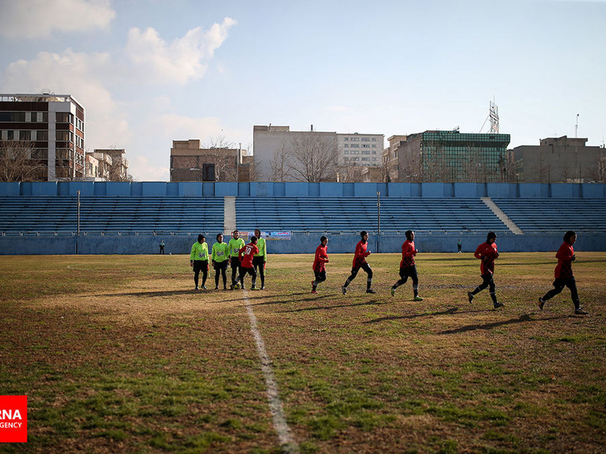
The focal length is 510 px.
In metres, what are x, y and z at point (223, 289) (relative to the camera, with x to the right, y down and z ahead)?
(-2.68, 2.10, 17.22)

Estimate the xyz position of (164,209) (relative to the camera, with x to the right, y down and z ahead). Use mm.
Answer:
(-13905, -1734, 51216)

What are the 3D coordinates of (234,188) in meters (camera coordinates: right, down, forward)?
(-7.43, -4.14, 55.23)

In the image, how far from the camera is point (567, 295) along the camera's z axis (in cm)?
1549

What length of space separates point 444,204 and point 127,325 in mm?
48903

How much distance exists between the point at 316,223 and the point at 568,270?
37.8m

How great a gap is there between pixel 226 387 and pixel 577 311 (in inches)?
355

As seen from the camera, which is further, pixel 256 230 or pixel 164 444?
pixel 256 230

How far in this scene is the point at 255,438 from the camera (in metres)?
4.89

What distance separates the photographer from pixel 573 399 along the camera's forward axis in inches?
240

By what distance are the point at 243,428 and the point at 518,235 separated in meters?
45.5

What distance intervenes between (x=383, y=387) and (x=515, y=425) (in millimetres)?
1654

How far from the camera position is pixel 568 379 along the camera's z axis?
687 cm

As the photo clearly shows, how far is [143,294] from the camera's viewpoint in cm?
1568

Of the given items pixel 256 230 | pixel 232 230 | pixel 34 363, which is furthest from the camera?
pixel 232 230

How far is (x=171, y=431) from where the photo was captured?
5.04 m

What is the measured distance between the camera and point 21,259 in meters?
35.6

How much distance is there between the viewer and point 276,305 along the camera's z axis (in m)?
13.4

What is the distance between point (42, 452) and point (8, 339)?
5344mm

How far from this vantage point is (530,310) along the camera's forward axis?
12472 mm

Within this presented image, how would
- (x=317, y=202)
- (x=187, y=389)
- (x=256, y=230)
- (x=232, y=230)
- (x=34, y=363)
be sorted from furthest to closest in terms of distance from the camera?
(x=317, y=202)
(x=232, y=230)
(x=256, y=230)
(x=34, y=363)
(x=187, y=389)

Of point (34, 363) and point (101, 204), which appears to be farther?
point (101, 204)

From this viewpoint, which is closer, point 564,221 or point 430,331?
point 430,331
